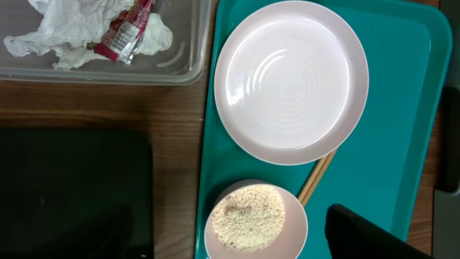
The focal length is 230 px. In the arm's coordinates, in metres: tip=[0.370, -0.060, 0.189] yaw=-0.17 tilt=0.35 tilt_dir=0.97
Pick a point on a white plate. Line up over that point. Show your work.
White plate: at (291, 78)
Going straight down, the gripper lands at: (206, 136)
Offset right in the picture: about 0.103 m
Offset up in the picture: about 0.069 m
Picture right, in the arm's axes = (cos(yaw), sin(yaw)) = (cos(-0.17), sin(-0.17)) = (0.986, -0.169)
Picture up, in the arm's axes = (-sin(yaw), cos(yaw)) = (0.169, 0.986)
Move = offset right * picture right + offset up * picture up = 0.103 * (0.986, -0.169) + 0.069 * (0.169, 0.986) = (0.113, 0.051) m
Target = tip + move = (0.370, -0.060) + (0.113, 0.051) = (0.483, -0.009) m
Length of the move = sqrt(0.113^2 + 0.051^2) = 0.124 m
Lined up before the move (within 0.02 m)? 0.124 >= 0.02, so no
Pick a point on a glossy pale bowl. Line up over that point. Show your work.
Glossy pale bowl: at (286, 247)
Going straight down, the gripper lands at: (206, 136)
Offset right in the picture: about 0.097 m
Offset up in the picture: about -0.137 m
Picture right, in the arm's axes = (cos(yaw), sin(yaw)) = (cos(-0.17), sin(-0.17)) = (0.986, -0.169)
Picture up, in the arm's axes = (-sin(yaw), cos(yaw)) = (0.169, 0.986)
Move = offset right * picture right + offset up * picture up = 0.097 * (0.986, -0.169) + (-0.137) * (0.169, 0.986) = (0.072, -0.151) m
Target = tip + move = (0.370, -0.060) + (0.072, -0.151) = (0.442, -0.211) m
Length of the move = sqrt(0.072^2 + (-0.151)^2) = 0.167 m
Lined up before the move (within 0.02 m)? 0.167 >= 0.02, so no
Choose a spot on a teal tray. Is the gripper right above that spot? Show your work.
Teal tray: at (371, 178)
Going straight down, the gripper lands at: (206, 136)
Offset right in the picture: about 0.231 m
Offset up in the picture: about -0.065 m
Picture right, in the arm's axes = (cos(yaw), sin(yaw)) = (cos(-0.17), sin(-0.17)) = (0.986, -0.169)
Picture up, in the arm's axes = (-sin(yaw), cos(yaw)) = (0.169, 0.986)
Move = offset right * picture right + offset up * picture up = 0.231 * (0.986, -0.169) + (-0.065) * (0.169, 0.986) = (0.217, -0.103) m
Target = tip + move = (0.370, -0.060) + (0.217, -0.103) = (0.587, -0.163) m
Length of the move = sqrt(0.217^2 + (-0.103)^2) = 0.240 m
Lined up (within 0.02 m)? 0.240 >= 0.02, so no
